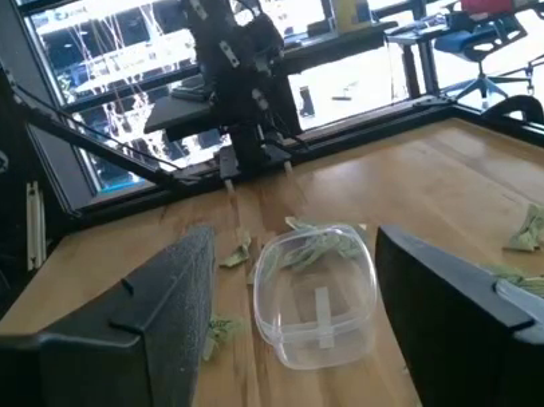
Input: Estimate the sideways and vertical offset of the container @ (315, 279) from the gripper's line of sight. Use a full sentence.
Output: Getting the TCP in line with the container @ (315, 279) takes 0.046 m right and 0.195 m down.
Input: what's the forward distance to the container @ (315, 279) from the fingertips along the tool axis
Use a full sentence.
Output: The along-axis distance from the fingertips to the container @ (315, 279) works out to 0.263 m.
